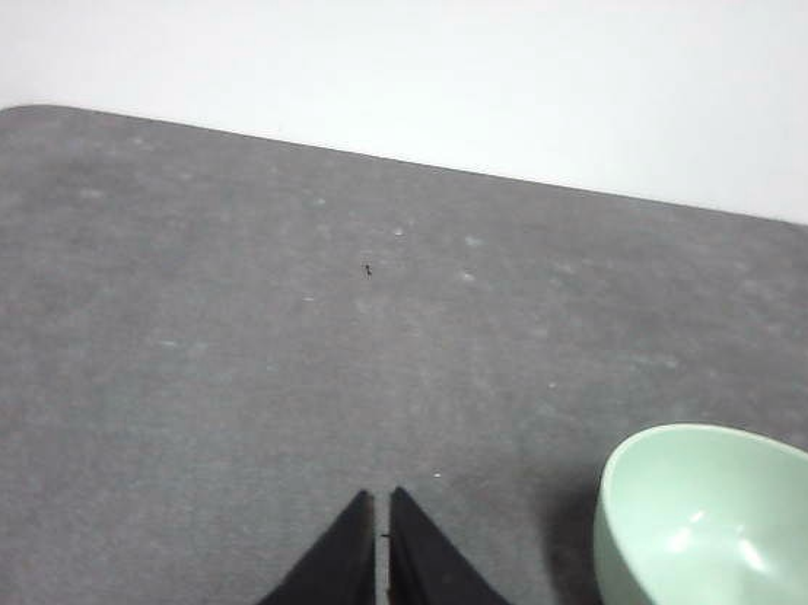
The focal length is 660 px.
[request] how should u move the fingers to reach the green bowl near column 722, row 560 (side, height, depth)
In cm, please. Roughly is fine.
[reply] right by 14, down by 11, forward by 13
